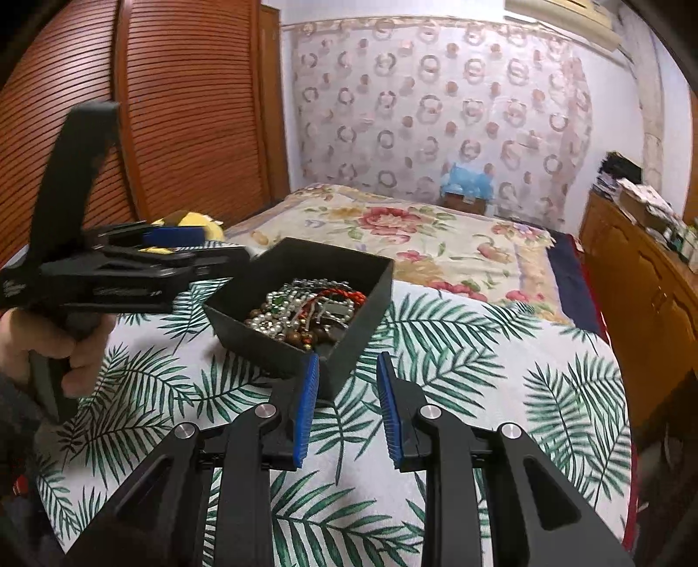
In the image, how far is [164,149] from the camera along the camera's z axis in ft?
2.251

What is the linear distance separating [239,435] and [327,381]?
11.4 centimetres

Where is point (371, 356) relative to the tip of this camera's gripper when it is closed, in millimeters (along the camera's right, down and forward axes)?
(19, 17, 100)

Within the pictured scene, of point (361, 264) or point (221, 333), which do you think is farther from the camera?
point (361, 264)

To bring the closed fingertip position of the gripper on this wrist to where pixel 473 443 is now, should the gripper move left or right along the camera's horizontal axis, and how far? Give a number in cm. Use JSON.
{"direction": "right", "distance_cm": 3.7}

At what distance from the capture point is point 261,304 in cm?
26.8

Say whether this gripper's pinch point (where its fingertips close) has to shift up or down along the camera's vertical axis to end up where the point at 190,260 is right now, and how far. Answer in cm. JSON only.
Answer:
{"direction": "up", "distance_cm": 5.4}

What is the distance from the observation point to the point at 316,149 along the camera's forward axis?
79.02 inches

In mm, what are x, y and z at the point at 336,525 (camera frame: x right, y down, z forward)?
(-7, 143, 121)

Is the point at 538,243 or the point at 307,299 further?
the point at 538,243

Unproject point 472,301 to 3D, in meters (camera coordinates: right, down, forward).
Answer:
(0.135, 0.008, 0.271)

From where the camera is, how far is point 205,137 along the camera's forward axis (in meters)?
0.837

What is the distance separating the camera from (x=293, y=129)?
6.354 feet

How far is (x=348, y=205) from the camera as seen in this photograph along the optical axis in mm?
1250

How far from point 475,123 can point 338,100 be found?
3.396 ft

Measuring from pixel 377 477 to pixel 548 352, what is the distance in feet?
0.663

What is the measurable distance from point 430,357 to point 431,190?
1.933m

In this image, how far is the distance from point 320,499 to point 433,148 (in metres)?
2.047

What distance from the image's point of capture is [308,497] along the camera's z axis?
0.137 metres

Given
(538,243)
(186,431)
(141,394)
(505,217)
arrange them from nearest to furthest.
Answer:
(186,431) → (141,394) → (538,243) → (505,217)

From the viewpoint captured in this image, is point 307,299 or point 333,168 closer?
point 307,299

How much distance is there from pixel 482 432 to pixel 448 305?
0.212 metres

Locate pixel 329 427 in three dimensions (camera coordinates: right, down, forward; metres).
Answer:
(-0.014, 0.097, 0.179)

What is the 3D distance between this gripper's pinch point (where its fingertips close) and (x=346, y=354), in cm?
6.2

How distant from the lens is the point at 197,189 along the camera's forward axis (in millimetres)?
899

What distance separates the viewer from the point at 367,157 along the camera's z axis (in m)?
1.901

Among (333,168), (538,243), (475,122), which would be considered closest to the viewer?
(538,243)
